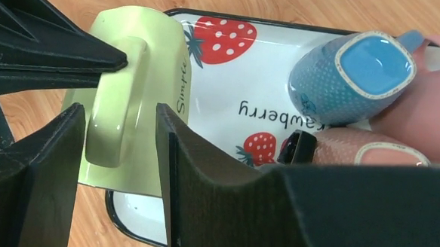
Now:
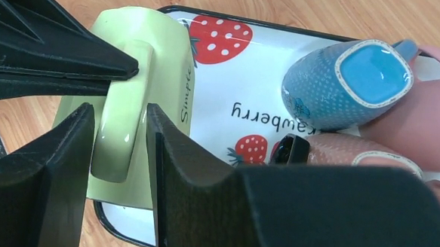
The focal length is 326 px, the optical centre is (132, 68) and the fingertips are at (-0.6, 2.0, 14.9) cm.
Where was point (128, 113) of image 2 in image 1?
[118, 102]
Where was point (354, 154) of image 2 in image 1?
[358, 146]
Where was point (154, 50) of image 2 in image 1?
[147, 45]
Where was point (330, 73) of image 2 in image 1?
[330, 66]
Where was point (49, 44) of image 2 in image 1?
[43, 43]
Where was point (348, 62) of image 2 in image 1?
[348, 55]
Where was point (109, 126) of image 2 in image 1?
[100, 115]
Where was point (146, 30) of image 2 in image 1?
[139, 27]
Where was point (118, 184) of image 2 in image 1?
[113, 169]
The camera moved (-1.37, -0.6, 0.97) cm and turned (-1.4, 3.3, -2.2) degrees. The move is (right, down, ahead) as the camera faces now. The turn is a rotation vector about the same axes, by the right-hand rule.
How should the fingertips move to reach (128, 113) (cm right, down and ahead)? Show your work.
Same point in image 1: (118, 102)
Lens distortion: small
With the camera's turn undone = (118, 102) rotated by (1.4, -3.3, 2.2) degrees = (98, 93)
Parallax in x = 98 - 128 = -30 px
Pixels from centre = 98 - 132 = -34 px
Depth = (focal length * move right - pixels from centre * move ahead) / parallax = (326 * (-1.37) - (-34) * 0.97) / (-30) = (-446.62 - (-32.98)) / (-30) = -413.64 / (-30) = 13.8 cm
Right of the camera = (x - centre x) * depth / focal length = (128 - 132) * 13.8 / 326 = -0.2 cm
Down from the camera = (y - centre y) * depth / focal length = (113 - 68) * 13.8 / 326 = 1.9 cm
From the fingertips = (right, down, depth) - fingertips = (-0.2, 1.9, 13.8) - (-0.6, 2.0, 14.9) = (0.4, -0.1, -1.1) cm
If I closed now, would that point be between the fingertips? yes
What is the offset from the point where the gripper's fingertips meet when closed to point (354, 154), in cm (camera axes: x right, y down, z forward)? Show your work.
Same point in image 1: (358, 146)
Lens distortion: small
With the camera's turn undone = (358, 146) rotated by (1.4, -3.3, 2.2) degrees = (327, 143)
Parallax in x = 327 - 354 = -27 px
Pixels from centre = 327 - 132 = 195 px
Depth = (focal length * move right - pixels from centre * move ahead) / parallax = (326 * (-1.37) - 195 * 0.97) / (-27) = (-446.62 - 189.15) / (-27) = -635.77 / (-27) = 23.5 cm
Right of the camera ≈ 16.2 cm
Down from the camera ≈ 6.3 cm
From the fingertips = (right, down, depth) - fingertips = (16.2, 6.3, 23.5) - (-0.6, 2.0, 14.9) = (16.8, 4.3, 8.6) cm
If I closed now, would that point be between the fingertips? no
